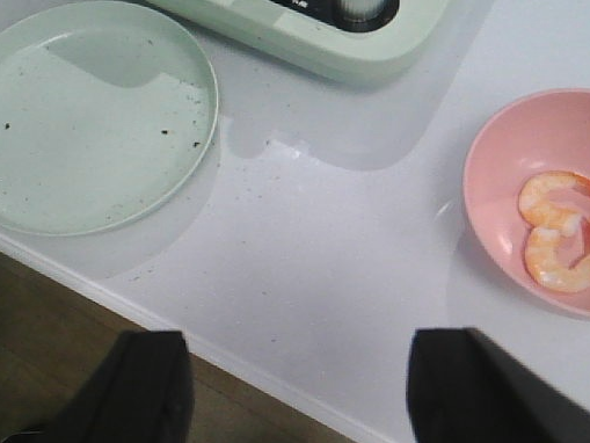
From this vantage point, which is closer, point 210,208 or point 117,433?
point 117,433

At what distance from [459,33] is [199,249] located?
250 mm

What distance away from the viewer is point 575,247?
13.61 inches

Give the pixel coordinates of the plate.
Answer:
(82, 116)

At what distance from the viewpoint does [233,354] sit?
0.335m

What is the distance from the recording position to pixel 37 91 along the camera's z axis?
15.95 inches

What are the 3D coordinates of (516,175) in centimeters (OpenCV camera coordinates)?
(13.8, -2.9, 36.0)

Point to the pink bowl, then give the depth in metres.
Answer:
(510,140), 0.345 metres

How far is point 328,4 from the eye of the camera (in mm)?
360

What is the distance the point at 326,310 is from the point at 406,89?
0.559ft

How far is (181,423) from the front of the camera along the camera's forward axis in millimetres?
103

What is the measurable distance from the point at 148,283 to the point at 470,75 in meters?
0.265

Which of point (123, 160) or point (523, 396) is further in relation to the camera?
point (123, 160)

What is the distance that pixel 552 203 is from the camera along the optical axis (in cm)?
35.8

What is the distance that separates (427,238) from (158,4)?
0.246 meters

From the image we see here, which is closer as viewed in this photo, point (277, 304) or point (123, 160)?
point (277, 304)

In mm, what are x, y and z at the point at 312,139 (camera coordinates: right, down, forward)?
(12, -56, 392)

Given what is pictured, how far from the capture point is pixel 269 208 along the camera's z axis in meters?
0.372

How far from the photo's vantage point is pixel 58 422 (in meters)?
0.083
